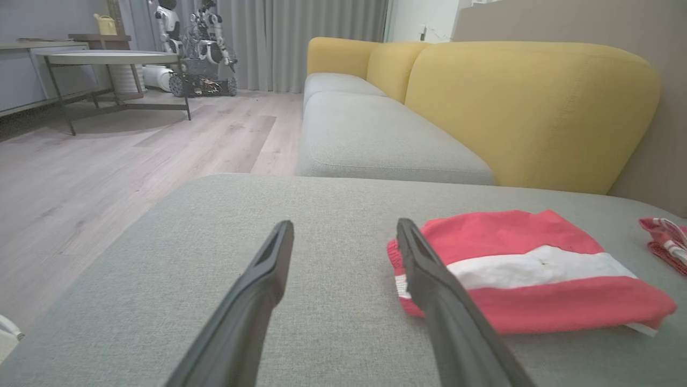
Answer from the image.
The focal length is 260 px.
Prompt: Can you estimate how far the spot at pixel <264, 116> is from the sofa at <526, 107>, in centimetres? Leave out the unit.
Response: 209.2

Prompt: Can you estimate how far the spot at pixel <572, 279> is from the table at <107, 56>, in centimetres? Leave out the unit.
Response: 227.6

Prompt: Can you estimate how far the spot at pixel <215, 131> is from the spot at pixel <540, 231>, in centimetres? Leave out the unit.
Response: 200.5

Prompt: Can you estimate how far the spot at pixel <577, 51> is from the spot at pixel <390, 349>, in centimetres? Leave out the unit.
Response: 81.7

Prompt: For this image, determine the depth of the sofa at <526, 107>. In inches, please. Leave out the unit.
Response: 27.5

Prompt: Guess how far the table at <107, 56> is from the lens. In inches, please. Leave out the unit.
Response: 59.1

